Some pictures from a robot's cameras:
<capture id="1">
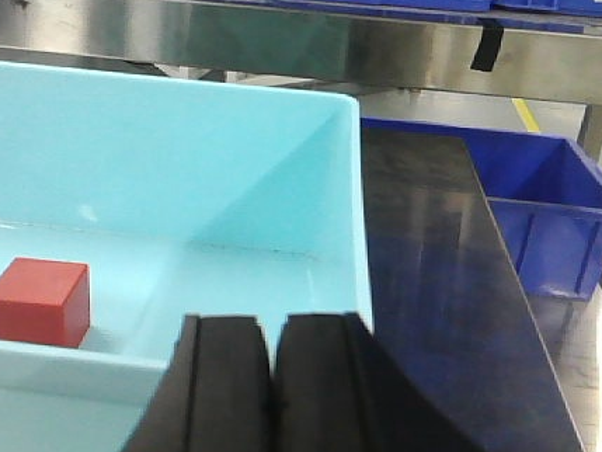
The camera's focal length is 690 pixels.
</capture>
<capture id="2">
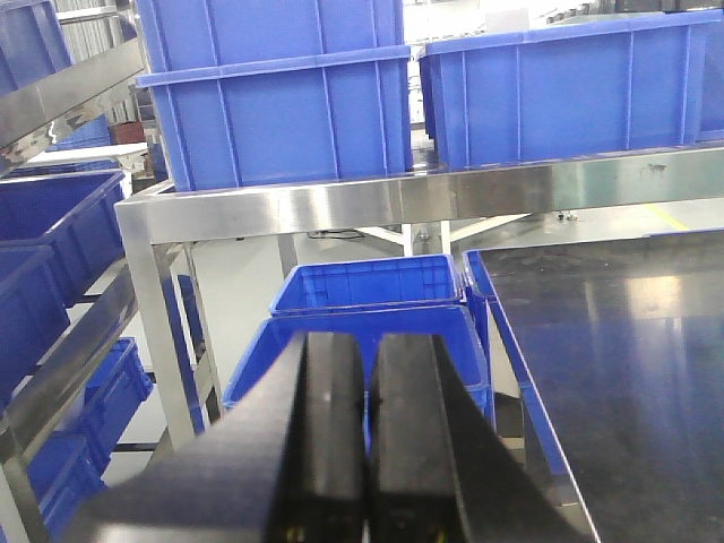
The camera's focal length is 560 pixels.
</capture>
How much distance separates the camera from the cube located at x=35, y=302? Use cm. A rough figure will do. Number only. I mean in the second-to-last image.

29

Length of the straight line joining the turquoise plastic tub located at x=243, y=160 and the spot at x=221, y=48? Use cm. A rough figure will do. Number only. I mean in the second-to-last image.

24

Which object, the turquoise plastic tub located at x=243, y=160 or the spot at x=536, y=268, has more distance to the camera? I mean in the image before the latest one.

spot at x=536, y=268

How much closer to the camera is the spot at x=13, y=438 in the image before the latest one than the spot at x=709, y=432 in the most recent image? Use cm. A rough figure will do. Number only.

16

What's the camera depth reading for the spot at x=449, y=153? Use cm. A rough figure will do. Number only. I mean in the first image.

59

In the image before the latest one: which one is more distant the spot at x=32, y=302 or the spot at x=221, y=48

spot at x=221, y=48

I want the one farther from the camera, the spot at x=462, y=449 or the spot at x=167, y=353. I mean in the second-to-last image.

spot at x=167, y=353

